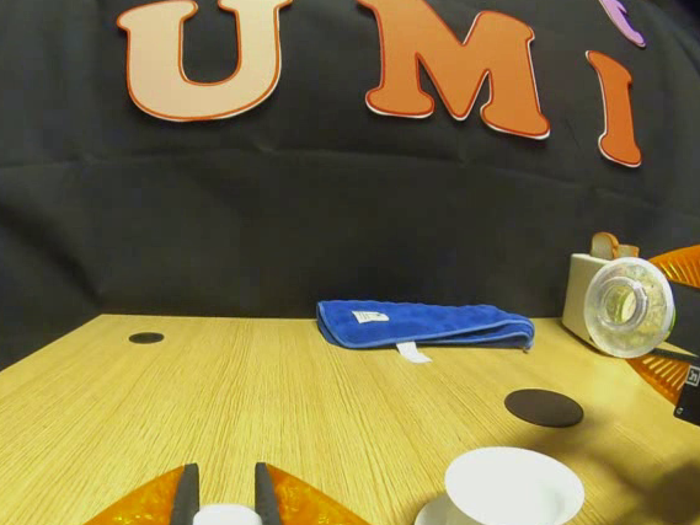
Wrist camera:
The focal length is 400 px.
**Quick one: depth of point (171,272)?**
That's 65 cm.

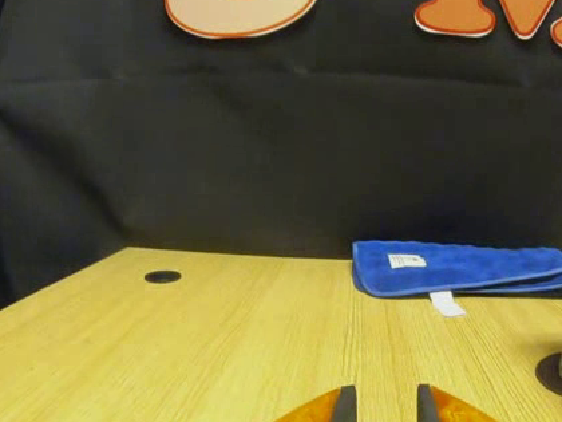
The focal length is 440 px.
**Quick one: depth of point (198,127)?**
That's 68 cm.

